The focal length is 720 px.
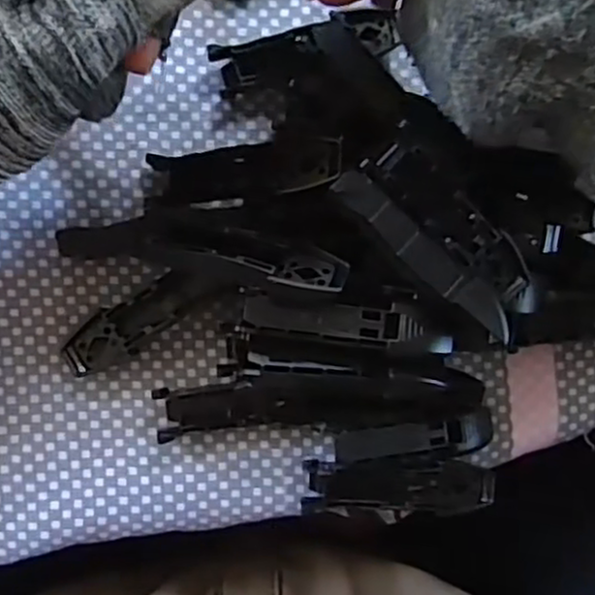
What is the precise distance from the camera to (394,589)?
0.295 m

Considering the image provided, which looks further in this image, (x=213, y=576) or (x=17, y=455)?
(x=213, y=576)

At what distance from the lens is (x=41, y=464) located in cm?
24.7

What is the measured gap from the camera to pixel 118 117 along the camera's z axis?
0.835 ft

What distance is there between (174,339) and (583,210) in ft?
0.516

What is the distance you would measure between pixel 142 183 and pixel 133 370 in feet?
0.217

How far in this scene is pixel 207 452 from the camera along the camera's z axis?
255 mm

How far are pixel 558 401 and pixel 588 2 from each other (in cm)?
15.4

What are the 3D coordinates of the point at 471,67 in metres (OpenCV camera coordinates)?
(0.045, -0.060, 0.190)

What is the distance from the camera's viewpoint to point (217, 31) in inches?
10.29

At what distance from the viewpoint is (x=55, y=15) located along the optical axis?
0.165 meters

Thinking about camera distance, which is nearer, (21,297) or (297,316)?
(297,316)

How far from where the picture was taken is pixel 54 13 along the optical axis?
165 mm

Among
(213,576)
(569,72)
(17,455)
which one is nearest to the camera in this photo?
(569,72)

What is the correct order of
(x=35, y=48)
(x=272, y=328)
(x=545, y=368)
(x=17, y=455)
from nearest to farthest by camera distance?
(x=35, y=48), (x=272, y=328), (x=17, y=455), (x=545, y=368)

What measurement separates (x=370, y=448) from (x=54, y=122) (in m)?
0.145

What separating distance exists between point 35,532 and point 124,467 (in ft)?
0.124

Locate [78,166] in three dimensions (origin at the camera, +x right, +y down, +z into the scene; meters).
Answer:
(-0.076, -0.045, 0.250)

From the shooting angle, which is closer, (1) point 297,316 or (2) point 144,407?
(1) point 297,316

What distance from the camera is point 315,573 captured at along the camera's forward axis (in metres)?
0.307

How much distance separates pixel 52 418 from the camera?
0.249 metres

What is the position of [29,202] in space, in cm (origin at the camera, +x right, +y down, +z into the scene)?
(-9.3, -3.3, 24.8)

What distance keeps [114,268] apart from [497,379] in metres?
0.146
